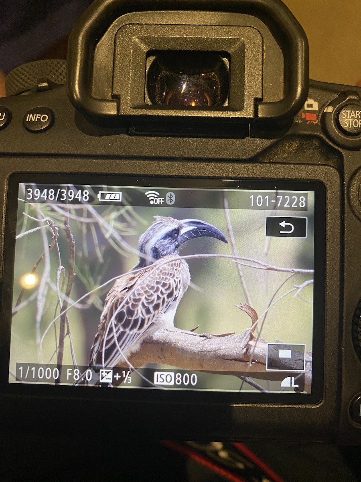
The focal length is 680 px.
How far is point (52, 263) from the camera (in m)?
0.145
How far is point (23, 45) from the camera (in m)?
0.176
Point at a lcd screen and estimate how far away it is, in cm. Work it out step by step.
Pixel: (166, 283)
Edge pixels: (12, 278), (323, 286)
Span in the image = sqrt((323 - 12)^2 + (286 - 278)^2) = 311 px
Actual span ≈ 6.6 cm
Distance from the camera = focal length * actual span / span in the image = 680 * 6.6 / 311 = 14.4 cm
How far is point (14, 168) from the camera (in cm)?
14.9
